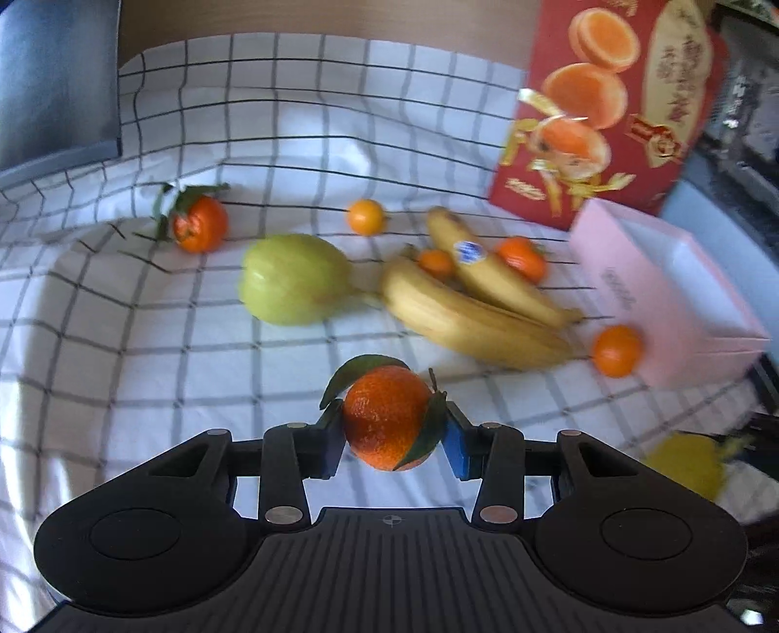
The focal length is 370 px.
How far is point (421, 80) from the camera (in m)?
0.34
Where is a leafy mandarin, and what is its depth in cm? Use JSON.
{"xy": [384, 414], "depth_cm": 12.5}
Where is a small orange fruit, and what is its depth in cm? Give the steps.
Location: (365, 217)
Opposite edges: (349, 226), (383, 209)
Size in the image = sqrt((383 - 349)^2 + (226 - 209)^2) = 38 px
Real size: about 3.3 cm
Distance from the camera = focal length * real size / size in the image = 370 * 3.3 / 38 = 32.1 cm
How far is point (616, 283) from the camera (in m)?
0.29
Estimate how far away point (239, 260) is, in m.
0.28
